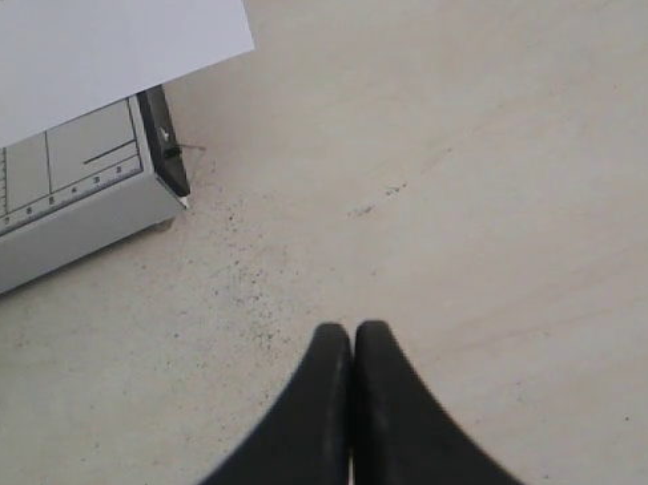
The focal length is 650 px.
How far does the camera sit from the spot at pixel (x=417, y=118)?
Around 28.5cm.
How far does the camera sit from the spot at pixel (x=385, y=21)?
Around 31.7cm.
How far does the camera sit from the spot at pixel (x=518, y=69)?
Around 28.1cm.
